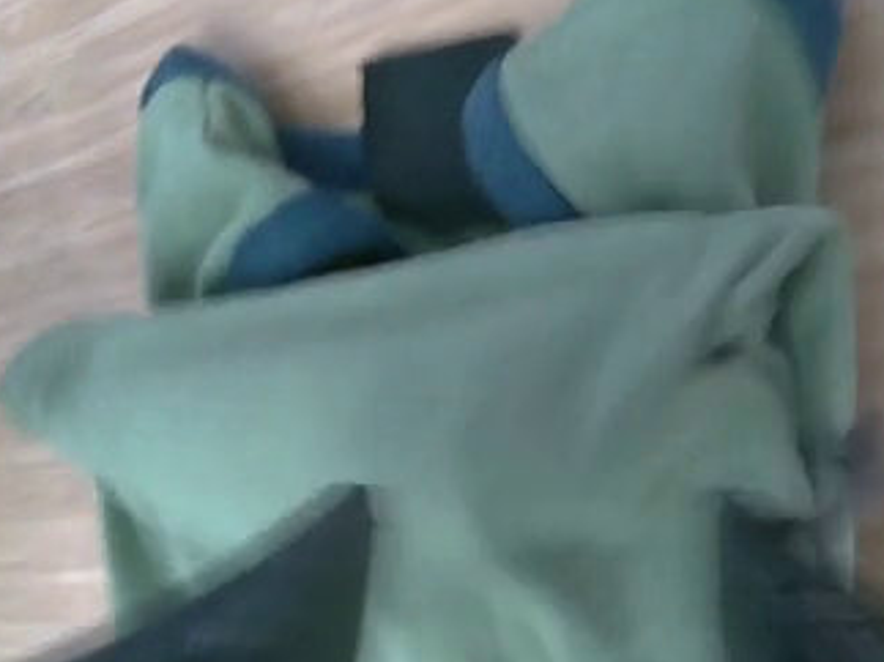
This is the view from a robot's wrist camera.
Robot, how far forward along the approach axis is the cloth at pixel (548, 398) from your fingertips?
1. 14.7 cm
2. 29.9 cm
3. 7.2 cm
4. 3.6 cm
4
